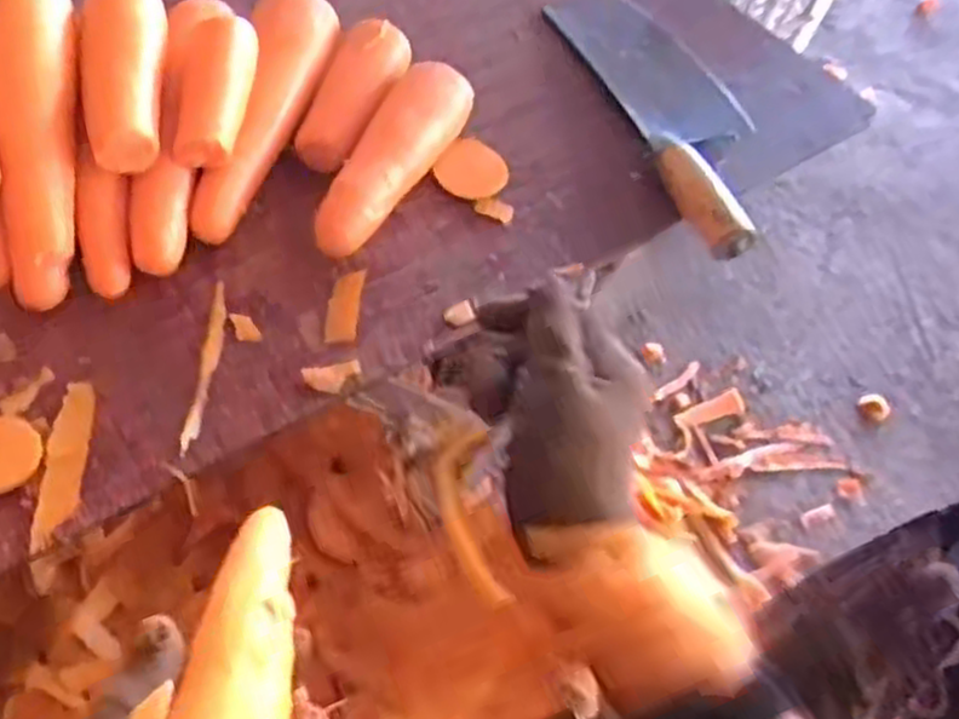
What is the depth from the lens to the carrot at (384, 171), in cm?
56.8
